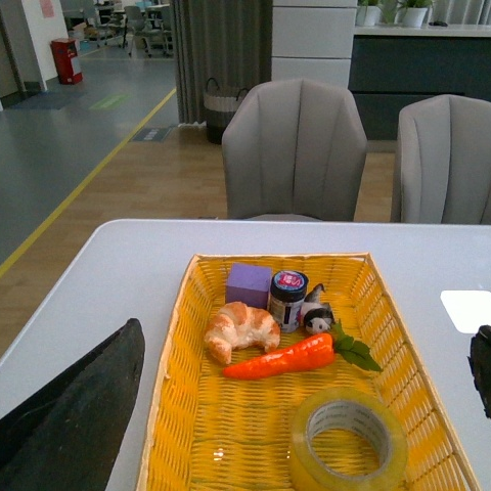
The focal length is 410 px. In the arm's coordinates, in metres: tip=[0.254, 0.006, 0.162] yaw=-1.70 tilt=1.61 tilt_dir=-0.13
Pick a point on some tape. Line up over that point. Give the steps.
Tape: pixel (347, 440)
Going straight down, the gripper lands: below the picture
Error right in the picture: about 0.089 m
Error up in the picture: about 0.215 m
Picture right, in the arm's axes = (cos(yaw), sin(yaw)) = (cos(-1.70), sin(-1.70)) = (-0.129, -0.992)
Picture up, in the arm's axes = (-sin(yaw), cos(yaw)) = (0.992, -0.129)
Move = error right * picture right + error up * picture up = 0.089 * (-0.129, -0.992) + 0.215 * (0.992, -0.129) = (0.202, -0.116) m
Goal = tip + move = (0.254, 0.006) + (0.202, -0.116) = (0.456, -0.110) m
Distance to move = sqrt(0.202^2 + (-0.116)^2) = 0.233 m
Lined up already (within 0.02 m)? 0.233 >= 0.02, so no
